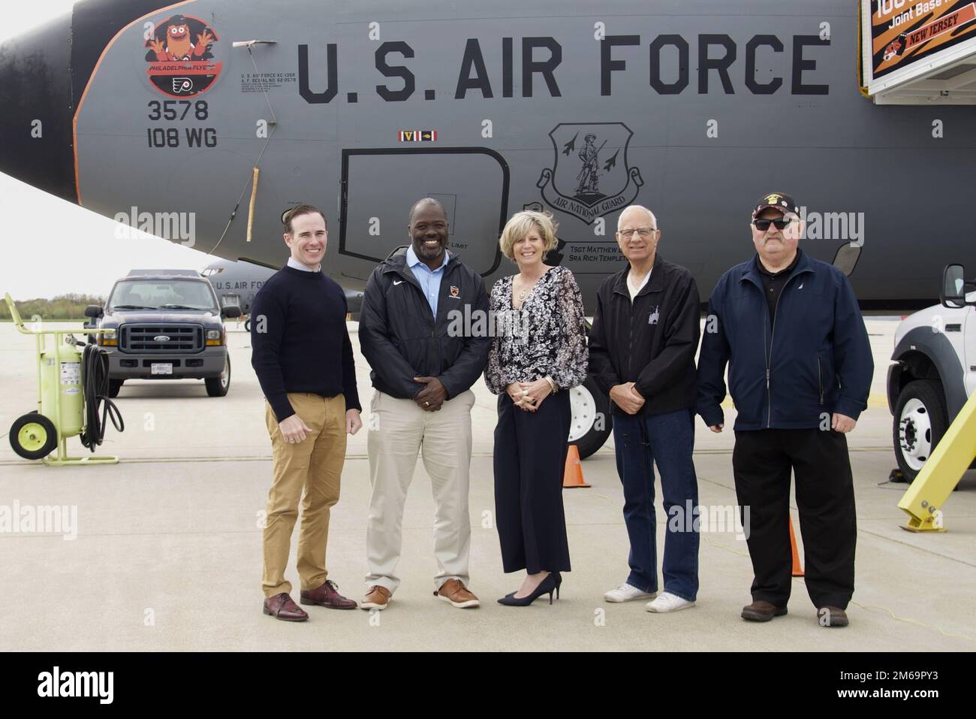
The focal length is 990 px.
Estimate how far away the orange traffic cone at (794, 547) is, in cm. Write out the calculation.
Opposite edges: (791, 517), (794, 577)
Actual span: about 33.5 cm
Span in pixels = sqrt((794 - 791)^2 + (577 - 517)^2) = 60 px
Depth = focal length * actual span / span in pixels = 990 * 33.5 / 60 = 552.8 cm
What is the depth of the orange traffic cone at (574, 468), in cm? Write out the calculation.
Opposite edges: (575, 444), (575, 488)
Actual span: about 36.4 cm
Span in pixels = 488 - 444 = 44 px
Depth = focal length * actual span / span in pixels = 990 * 36.4 / 44 = 819.0 cm
